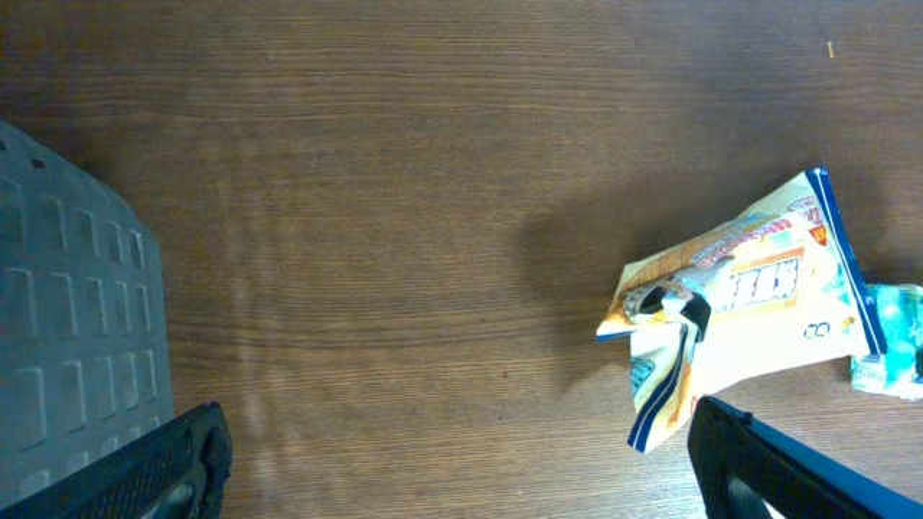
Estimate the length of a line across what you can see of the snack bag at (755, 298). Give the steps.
True size ≈ 16.8 cm
Edge pixels: (631, 351), (855, 257)
Size in the image = sqrt((855 - 631)^2 + (351 - 257)^2) = 243 px
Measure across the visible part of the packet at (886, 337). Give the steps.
True size ≈ 7.6 cm
Edge pixels: (886, 286), (886, 394)
Size in the image = 394 - 286 = 108 px
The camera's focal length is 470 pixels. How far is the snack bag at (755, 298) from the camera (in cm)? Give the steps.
Depth = focal length * true size / size in the image = 470 * 16.8 / 243 = 32.5 cm
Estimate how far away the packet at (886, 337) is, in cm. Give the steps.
Depth = focal length * true size / size in the image = 470 * 7.6 / 108 = 33.1 cm
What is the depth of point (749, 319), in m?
0.301
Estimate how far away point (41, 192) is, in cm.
20.3
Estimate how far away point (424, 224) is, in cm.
33.0
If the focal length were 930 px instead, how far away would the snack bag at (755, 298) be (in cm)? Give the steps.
Depth = focal length * true size / size in the image = 930 * 16.8 / 243 = 64.3 cm
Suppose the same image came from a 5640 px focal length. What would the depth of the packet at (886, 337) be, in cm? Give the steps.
Depth = focal length * true size / size in the image = 5640 * 7.6 / 108 = 396.9 cm
